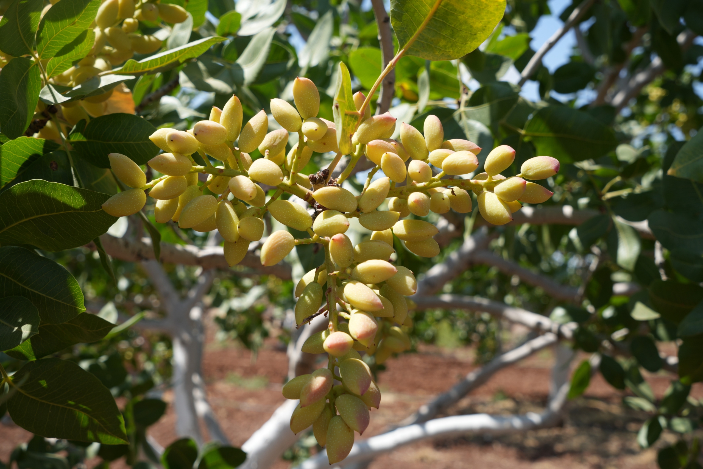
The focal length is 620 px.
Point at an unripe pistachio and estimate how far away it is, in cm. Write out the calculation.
Location: (338, 439)
Opposite edges: (337, 462), (339, 416)
Apparent size = √((339 - 337)² + (462 - 416)²) = 46 px
True size ≈ 2.3 cm
Distance = focal length × true size / apparent size = 620 × 2.3 / 46 = 31.0 cm
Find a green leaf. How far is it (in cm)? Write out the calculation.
Location: (64, 403)
Opposite edges: (13, 380), (123, 428)
Apparent size = √((123 - 13)² + (428 - 380)²) = 120 px
True size ≈ 7.3 cm
Distance = focal length × true size / apparent size = 620 × 7.3 / 120 = 37.7 cm
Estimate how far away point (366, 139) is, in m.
0.339
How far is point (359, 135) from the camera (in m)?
0.338
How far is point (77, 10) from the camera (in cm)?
36.6
